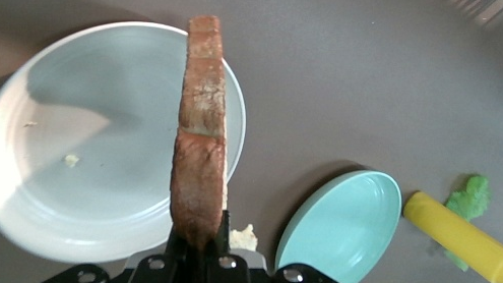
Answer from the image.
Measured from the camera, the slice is 0.13 metres away.
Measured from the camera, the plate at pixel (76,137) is 0.30 metres away.
